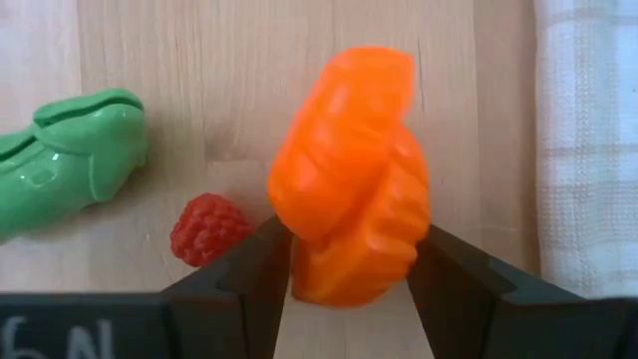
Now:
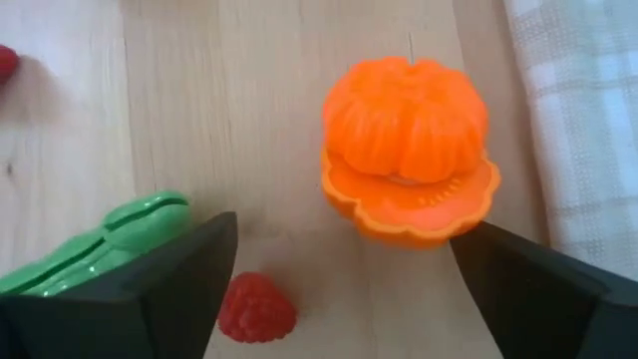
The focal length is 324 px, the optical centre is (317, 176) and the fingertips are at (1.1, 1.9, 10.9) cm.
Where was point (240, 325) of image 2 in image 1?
[195, 246]
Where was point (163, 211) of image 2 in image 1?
[111, 112]
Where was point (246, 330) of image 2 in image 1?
[202, 252]
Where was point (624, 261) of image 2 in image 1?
[605, 210]
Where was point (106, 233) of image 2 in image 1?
[37, 130]
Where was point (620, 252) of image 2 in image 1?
[603, 201]
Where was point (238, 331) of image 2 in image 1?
[192, 252]
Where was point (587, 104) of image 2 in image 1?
[601, 37]
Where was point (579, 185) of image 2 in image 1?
[578, 125]
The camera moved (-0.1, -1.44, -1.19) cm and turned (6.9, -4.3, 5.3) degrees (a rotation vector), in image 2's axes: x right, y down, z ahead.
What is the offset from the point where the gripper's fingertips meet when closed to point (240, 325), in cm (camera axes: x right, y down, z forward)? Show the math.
In image 1: (195, 246)
Lens distortion: small
Without the rotation = (195, 246) rotated by (-6.9, 4.3, -5.3) degrees = (227, 296)
Parallax in y = 296 - 325 = -29 px
Pixels from centre = 296 - 176 = 120 px
Depth = (focal length · move down - pixels from centre · move ahead) / parallax = (324 · (-1.44) - 120 · (-1.19)) / (-29) = (-466.56 - (-142.8)) / (-29) = -323.76 / (-29) = 11.2 cm
Right of the camera = (x - centre x) · depth / focal length = (240 - 317) · 11.2 / 324 = -2.7 cm
Down from the camera = (y - centre y) · depth / focal length = (325 - 176) · 11.2 / 324 = 5.2 cm
Offset = (right, down, depth) - fingertips = (-2.7, 5.2, 11.2) - (1.1, 1.9, 10.9) = (-3.8, 3.3, 0.3) cm
Would the fingertips close on that exact spot? no
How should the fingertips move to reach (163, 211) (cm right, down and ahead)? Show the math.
In image 1: (111, 112)
Lens distortion: small
Without the rotation = (111, 112) rotated by (-6.9, 4.3, -5.3) degrees = (143, 171)
Parallax in y = 171 - 211 = -40 px
Pixels from centre = 171 - 176 = -5 px
Depth = (focal length · move down - pixels from centre · move ahead) / parallax = (324 · (-1.44) - (-5) · (-1.19)) / (-40) = (-466.56 - 5.95) / (-40) = -472.51 / (-40) = 11.8 cm
Right of the camera = (x - centre x) · depth / focal length = (163 - 317) · 11.8 / 324 = -5.6 cm
Down from the camera = (y - centre y) · depth / focal length = (211 - 176) · 11.8 / 324 = 1.3 cm
Offset = (right, down, depth) - fingertips = (-5.6, 1.3, 11.8) - (1.1, 1.9, 10.9) = (-6.7, -0.6, 0.9) cm
Would the fingertips close on that exact spot? no
